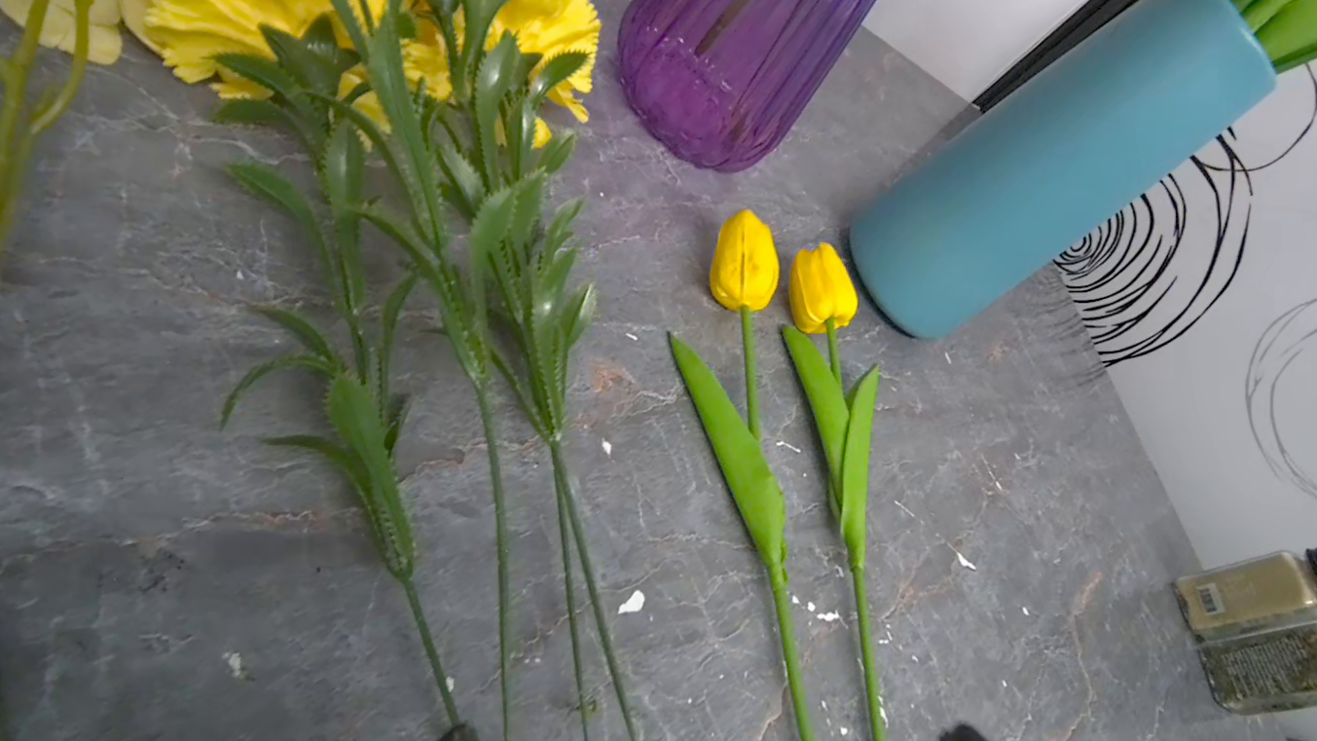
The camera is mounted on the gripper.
The blue vase at (x=1086, y=135) — how wide is it in reality? (in mm) Leave out the unit. 82
What distance is the green stem at (x=782, y=594) from the camera at? (in mm) Leave out the unit. 260
Estimate the camera's range to the blue vase at (x=1086, y=135). (in mm) Leave out the unit. 335
Estimate depth: the purple vase at (x=743, y=18). (in mm) Leave out the unit. 310
